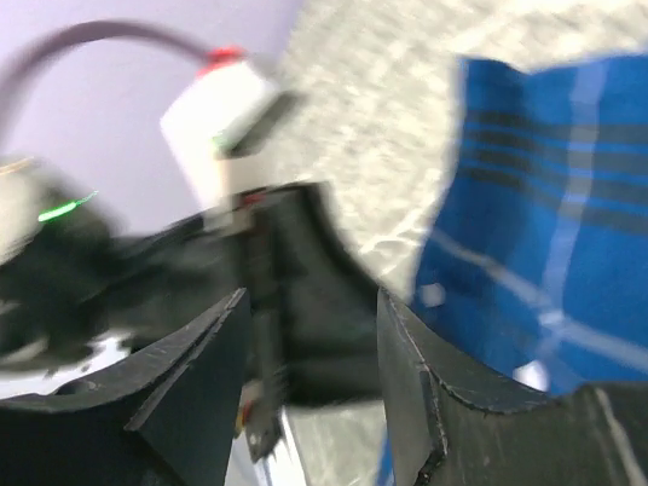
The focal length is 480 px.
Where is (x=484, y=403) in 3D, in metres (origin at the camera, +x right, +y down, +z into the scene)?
(0.021, 0.021, 0.062)

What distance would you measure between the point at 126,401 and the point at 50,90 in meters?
0.628

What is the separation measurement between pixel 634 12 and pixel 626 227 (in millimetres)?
118

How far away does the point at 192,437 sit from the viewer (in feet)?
0.293

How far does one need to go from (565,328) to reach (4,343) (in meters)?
0.268

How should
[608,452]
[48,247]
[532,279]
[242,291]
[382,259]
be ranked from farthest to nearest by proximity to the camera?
[382,259] → [532,279] → [48,247] → [242,291] → [608,452]

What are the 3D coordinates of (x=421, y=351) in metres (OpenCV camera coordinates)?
(0.019, 0.021, 0.094)

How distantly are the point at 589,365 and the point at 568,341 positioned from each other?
12mm

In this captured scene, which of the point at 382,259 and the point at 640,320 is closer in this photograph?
the point at 640,320

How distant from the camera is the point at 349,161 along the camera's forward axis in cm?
43.8

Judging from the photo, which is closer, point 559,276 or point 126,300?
point 559,276

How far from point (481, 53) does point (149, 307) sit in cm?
25.6

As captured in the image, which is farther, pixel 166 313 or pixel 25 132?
pixel 25 132

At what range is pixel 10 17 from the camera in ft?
1.689

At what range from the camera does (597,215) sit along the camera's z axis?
19.3cm

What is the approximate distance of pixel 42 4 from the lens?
0.516 metres

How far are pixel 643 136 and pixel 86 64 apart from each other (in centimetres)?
58.7

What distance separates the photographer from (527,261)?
0.219 metres

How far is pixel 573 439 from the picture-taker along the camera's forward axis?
1.37 inches

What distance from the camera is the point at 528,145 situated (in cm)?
23.0

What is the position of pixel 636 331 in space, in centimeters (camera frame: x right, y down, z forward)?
(11.5, 3.3, 17.2)

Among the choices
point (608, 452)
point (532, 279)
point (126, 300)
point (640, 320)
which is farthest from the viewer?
point (126, 300)

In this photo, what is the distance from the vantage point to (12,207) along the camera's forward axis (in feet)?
0.606
